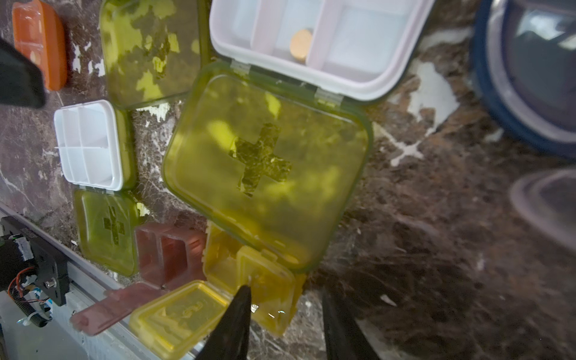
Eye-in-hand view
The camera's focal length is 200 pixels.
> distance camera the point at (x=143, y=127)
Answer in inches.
6.3 in
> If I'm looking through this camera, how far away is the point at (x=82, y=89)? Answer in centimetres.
19.0 cm
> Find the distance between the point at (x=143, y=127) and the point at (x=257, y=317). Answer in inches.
6.1 in
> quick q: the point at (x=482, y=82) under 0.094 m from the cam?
Yep
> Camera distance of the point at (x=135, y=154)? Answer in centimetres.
16.8 cm
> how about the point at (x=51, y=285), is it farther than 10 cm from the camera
Yep
